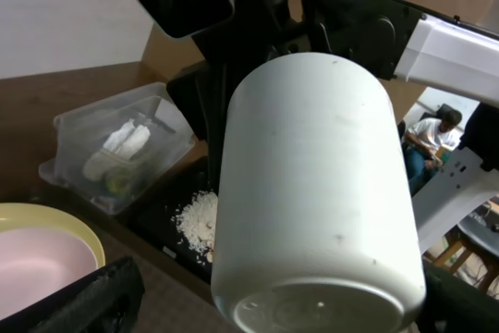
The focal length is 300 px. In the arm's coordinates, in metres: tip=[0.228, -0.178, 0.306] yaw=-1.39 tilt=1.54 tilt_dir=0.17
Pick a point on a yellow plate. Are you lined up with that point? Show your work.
Yellow plate: pixel (1, 217)
Going straight down, the gripper lands at: (271, 273)
Gap right in the picture: about -0.222 m
Gap up in the picture: about 0.221 m
Picture right, in the arm's axes = (cos(yaw), sin(yaw)) = (cos(-1.39), sin(-1.39)) = (0.180, -0.984)
Picture up, in the arm's axes = (-sin(yaw), cos(yaw)) = (0.984, 0.180)
Move = gap right * picture right + gap up * picture up = -0.222 * (0.180, -0.984) + 0.221 * (0.984, 0.180) = (0.178, 0.258) m
Goal = tip + move = (0.228, -0.178) + (0.178, 0.258) = (0.406, 0.080) m
Distance to move = sqrt(0.178^2 + 0.258^2) = 0.313 m
Lined up (within 0.02 m)? 0.313 >= 0.02, so no
